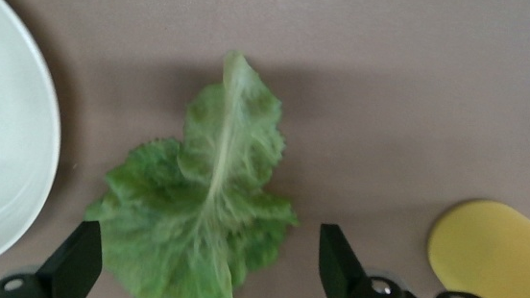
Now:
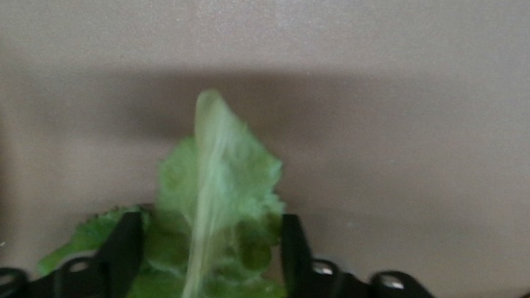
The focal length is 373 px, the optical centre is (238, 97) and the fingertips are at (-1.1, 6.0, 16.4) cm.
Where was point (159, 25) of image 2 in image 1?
[193, 6]
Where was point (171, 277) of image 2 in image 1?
[199, 185]
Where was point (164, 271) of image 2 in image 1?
[194, 179]
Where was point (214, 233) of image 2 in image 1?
[233, 148]
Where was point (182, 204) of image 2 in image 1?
[207, 131]
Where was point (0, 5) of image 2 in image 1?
out of view
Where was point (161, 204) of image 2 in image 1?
[189, 134]
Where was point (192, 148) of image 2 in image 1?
[216, 91]
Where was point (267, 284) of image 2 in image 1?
[267, 194]
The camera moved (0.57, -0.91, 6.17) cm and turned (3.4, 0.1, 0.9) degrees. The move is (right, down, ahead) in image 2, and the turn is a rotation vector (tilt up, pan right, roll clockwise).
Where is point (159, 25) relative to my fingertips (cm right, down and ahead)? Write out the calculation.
Match in image 1: (193, 6)
Lens distortion: small
Without the rotation = (193, 6) rotated by (-3.4, -0.1, -0.9) degrees = (192, 30)
Disparity in x = 192 - 159 = 33 px
Pixels from centre = 192 - 238 = -46 px
Depth = (focal length * move right - pixels from centre * move ahead) / disparity = (373 * 0.57 - (-46) * 6.17) / 33 = (212.61 - (-283.82)) / 33 = 496.43 / 33 = 15.0 cm
Right of the camera = (x - centre x) * depth / focal length = (159 - 238) * 15.0 / 373 = -3.2 cm
Down from the camera = (y - centre y) * depth / focal length = (25 - 97) * 15.0 / 373 = -2.9 cm
From the fingertips = (right, down, depth) - fingertips = (-3.2, -2.9, 15.0) - (-1.1, 6.0, 16.4) = (-2.1, -8.9, -1.4) cm
If I closed now, would that point be between the fingertips? no
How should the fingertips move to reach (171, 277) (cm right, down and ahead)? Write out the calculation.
Match in image 1: (199, 185)
Lens distortion: small
Without the rotation = (199, 185) rotated by (-3.4, -0.1, -0.9) degrees = (199, 209)
Disparity in y = 209 - 277 = -68 px
Pixels from centre = 209 - 97 = 112 px
Depth = (focal length * move down - pixels from centre * move ahead) / disparity = (373 * (-0.91) - 112 * 6.17) / (-68) = (-339.43 - 691.04) / (-68) = -1030.47 / (-68) = 15.2 cm
Right of the camera = (x - centre x) * depth / focal length = (171 - 238) * 15.2 / 373 = -2.7 cm
Down from the camera = (y - centre y) * depth / focal length = (277 - 97) * 15.2 / 373 = 7.3 cm
From the fingertips = (right, down, depth) - fingertips = (-2.7, 7.3, 15.2) - (-1.1, 6.0, 16.4) = (-1.6, 1.3, -1.2) cm
If I closed now, would that point be between the fingertips? maybe
